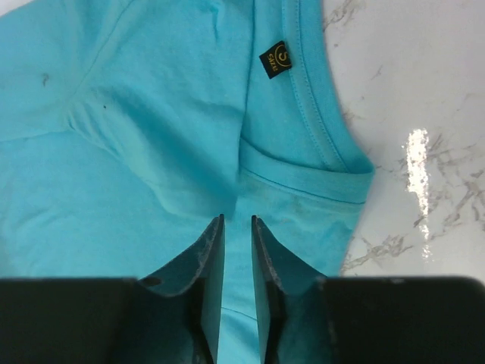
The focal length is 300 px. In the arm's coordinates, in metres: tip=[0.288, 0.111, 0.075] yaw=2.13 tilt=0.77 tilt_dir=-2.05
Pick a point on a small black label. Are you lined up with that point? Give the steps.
Small black label: pixel (275, 58)
Going straight down, the gripper lands at: (278, 193)
Error right in the image ≈ 0.001 m
Error up in the image ≈ 0.085 m
Image right, in the arm's axes = (cos(yaw), sin(yaw)) = (cos(2.13), sin(2.13)) = (-0.531, 0.848)
Image up, in the arm's axes = (-sin(yaw), cos(yaw)) = (-0.848, -0.531)
Move = error right × image right + error up × image up = 0.001 × (-0.531, 0.848) + 0.085 × (-0.848, -0.531) = (-0.073, -0.044) m
Goal = tip + move = (0.288, 0.111) + (-0.073, -0.044) = (0.215, 0.067) m
Length of the move = √((-0.073)² + (-0.044)²) = 0.085 m
Lined up (within 0.02 m)? 0.085 ≥ 0.02, so no
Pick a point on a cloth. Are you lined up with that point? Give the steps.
Cloth: pixel (151, 136)
Going straight down, the gripper lands at: (278, 193)
Error right in the image ≈ -0.093 m
Error up in the image ≈ 0.038 m
Image right, in the arm's axes = (cos(yaw), sin(yaw)) = (cos(2.13), sin(2.13)) = (-0.531, 0.848)
Image up, in the arm's axes = (-sin(yaw), cos(yaw)) = (-0.848, -0.531)
Move = error right × image right + error up × image up = -0.093 × (-0.531, 0.848) + 0.038 × (-0.848, -0.531) = (0.017, -0.099) m
Goal = tip + move = (0.288, 0.111) + (0.017, -0.099) = (0.305, 0.012) m
Length of the move = √(0.017² + (-0.099)²) = 0.100 m
Lined up (within 0.02 m)? 0.100 ≥ 0.02, so no
